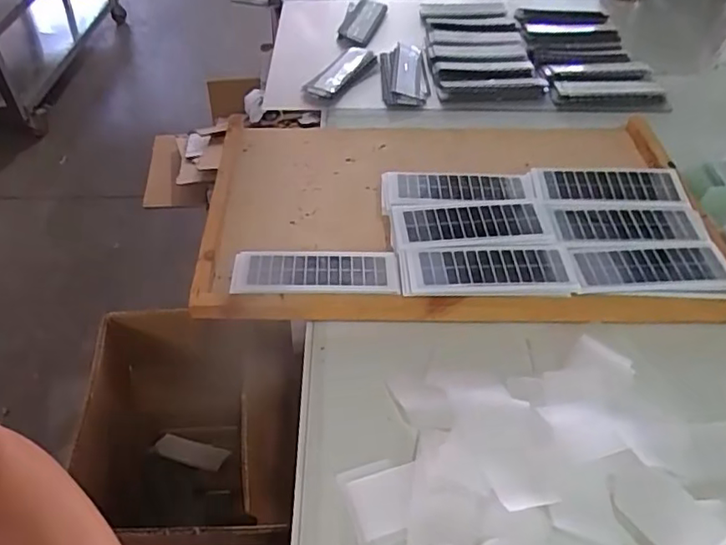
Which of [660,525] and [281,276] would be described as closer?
[660,525]

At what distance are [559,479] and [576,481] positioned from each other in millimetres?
12

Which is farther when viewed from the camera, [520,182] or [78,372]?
[78,372]

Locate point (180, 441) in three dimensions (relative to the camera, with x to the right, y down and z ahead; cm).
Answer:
(-31.0, 28.8, 97.6)

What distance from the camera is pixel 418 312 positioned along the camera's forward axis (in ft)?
1.73

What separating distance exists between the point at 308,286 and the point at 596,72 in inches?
23.09

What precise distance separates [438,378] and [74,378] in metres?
1.27

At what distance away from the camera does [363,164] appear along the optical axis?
2.247ft

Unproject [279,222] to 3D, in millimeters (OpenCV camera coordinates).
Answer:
(-88, -52, 610)

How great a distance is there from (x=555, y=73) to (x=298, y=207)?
1.502ft

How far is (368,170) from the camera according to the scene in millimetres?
676

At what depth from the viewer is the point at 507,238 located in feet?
1.83

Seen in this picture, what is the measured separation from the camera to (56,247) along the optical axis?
167.2cm

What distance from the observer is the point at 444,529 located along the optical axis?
39.4 cm

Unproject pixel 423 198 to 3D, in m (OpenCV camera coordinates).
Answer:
(0.060, -0.074, 0.592)

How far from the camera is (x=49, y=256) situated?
5.381 ft

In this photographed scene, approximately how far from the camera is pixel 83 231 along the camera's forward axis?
1712 millimetres

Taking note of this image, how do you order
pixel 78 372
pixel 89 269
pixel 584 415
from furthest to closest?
1. pixel 89 269
2. pixel 78 372
3. pixel 584 415

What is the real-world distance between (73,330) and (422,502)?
1362 millimetres

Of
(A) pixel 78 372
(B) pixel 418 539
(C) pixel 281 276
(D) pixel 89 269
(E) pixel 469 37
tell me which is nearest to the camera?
(B) pixel 418 539

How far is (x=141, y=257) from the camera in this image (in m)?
1.63

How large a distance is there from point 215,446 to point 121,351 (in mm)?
264

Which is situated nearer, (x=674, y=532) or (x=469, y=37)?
(x=674, y=532)
